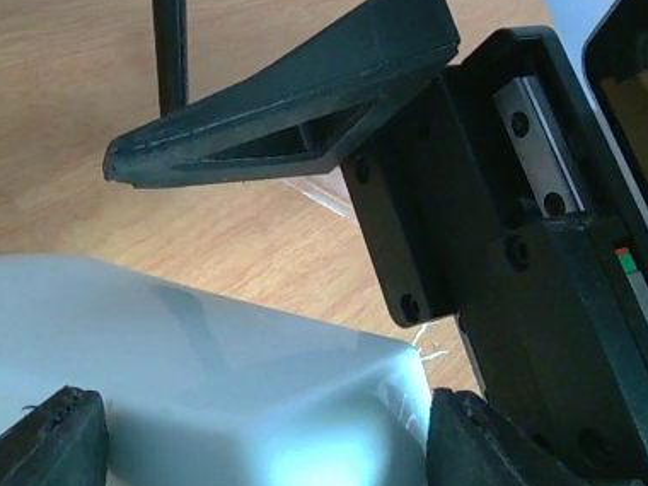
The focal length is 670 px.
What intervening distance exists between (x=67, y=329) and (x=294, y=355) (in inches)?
2.27

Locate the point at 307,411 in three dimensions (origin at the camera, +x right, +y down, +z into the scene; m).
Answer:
(-0.002, 0.023, 0.093)

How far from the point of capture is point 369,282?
39.7 cm

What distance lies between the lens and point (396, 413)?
0.332 ft

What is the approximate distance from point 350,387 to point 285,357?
0.018 m

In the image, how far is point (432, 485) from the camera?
10.0cm

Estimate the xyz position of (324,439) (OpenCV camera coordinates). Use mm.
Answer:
(0, 26, 92)

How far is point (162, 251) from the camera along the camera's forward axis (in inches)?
11.91

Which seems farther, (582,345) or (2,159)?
(2,159)

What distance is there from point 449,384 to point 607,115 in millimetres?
330

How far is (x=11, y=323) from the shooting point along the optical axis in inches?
5.92

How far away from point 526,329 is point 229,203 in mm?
212

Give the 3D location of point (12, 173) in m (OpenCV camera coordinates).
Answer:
(-0.126, -0.028, 0.259)

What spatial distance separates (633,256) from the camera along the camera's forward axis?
5.58 inches

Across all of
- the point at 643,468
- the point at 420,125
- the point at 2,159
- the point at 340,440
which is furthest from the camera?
the point at 2,159

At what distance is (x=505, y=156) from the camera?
0.161 meters

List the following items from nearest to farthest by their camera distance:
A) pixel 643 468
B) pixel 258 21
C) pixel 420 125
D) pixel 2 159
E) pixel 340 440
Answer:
pixel 340 440 → pixel 643 468 → pixel 420 125 → pixel 2 159 → pixel 258 21

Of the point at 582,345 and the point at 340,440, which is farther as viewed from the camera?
the point at 582,345

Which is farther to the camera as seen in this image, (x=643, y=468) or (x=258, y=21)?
(x=258, y=21)

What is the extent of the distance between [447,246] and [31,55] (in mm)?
202

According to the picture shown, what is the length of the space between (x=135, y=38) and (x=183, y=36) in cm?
7.1

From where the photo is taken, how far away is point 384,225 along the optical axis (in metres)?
0.185

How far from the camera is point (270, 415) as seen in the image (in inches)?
3.56
